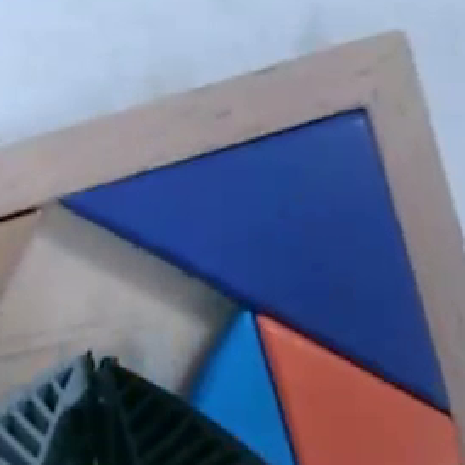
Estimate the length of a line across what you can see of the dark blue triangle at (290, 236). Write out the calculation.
True size ≈ 3.4 cm
Opposite edges: (253, 308), (356, 113)
Size in pixels = √((356 - 253)² + (308 - 113)²) = 221 px
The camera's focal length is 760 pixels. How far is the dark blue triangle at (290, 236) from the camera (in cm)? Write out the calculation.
Depth = focal length · true size / size in pixels = 760 · 3.4 / 221 = 11.7 cm
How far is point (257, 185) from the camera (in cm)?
11.6
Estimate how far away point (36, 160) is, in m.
0.115
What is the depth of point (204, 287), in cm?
12.3
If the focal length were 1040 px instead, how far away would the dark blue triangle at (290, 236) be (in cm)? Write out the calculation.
Depth = focal length · true size / size in pixels = 1040 · 3.4 / 221 = 16.0 cm
